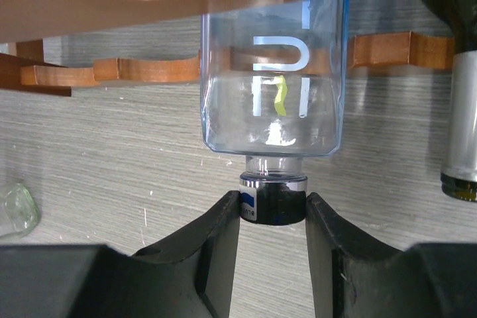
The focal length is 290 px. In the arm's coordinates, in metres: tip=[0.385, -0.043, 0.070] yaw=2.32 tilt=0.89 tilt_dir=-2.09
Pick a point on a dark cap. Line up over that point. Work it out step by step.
Dark cap: at (273, 205)
Going straight down, the gripper lands at: (271, 197)
Gap right in the image ≈ 0.006 m
Gap up in the image ≈ -0.002 m
Image right, in the arm's axes = (cos(yaw), sin(yaw)) = (cos(2.32), sin(2.32)) = (-0.681, 0.732)
Image up, in the arm's axes = (-sin(yaw), cos(yaw)) = (-0.732, -0.681)
Move = gap right × image right + gap up × image up = 0.006 × (-0.681, 0.732) + (-0.002) × (-0.732, -0.681) = (-0.003, 0.006) m
Goal = tip + move = (0.385, -0.043) + (-0.003, 0.006) = (0.382, -0.037) m
Length of the move = √((-0.003)² + 0.006²) = 0.007 m
Lined up to begin with (within 0.02 m)? 0.007 < 0.02, so yes
